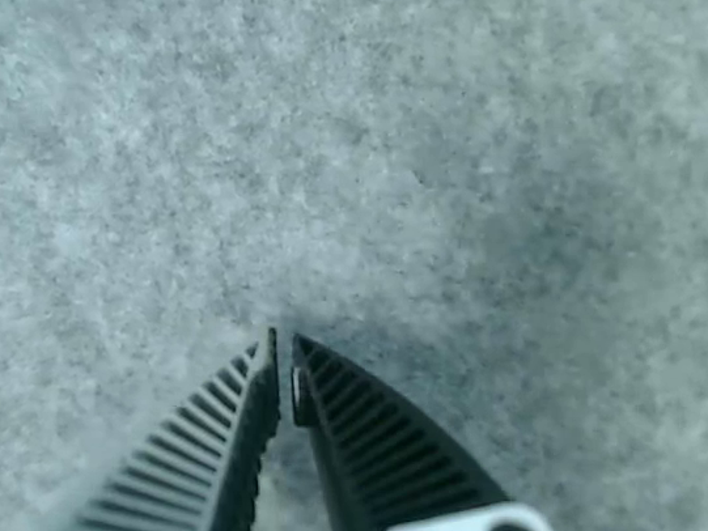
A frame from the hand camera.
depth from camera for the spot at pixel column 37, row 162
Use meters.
Maybe 0.120m.
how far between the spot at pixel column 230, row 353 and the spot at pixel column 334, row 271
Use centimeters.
Best guess: 2.9cm.
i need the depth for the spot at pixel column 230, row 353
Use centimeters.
The spot at pixel column 230, row 353 sits about 12.6cm away.
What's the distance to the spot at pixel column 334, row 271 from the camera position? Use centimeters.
12.8cm from the camera.
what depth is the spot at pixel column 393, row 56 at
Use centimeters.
Close to 12.8cm.
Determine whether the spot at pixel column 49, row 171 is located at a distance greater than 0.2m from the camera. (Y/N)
N
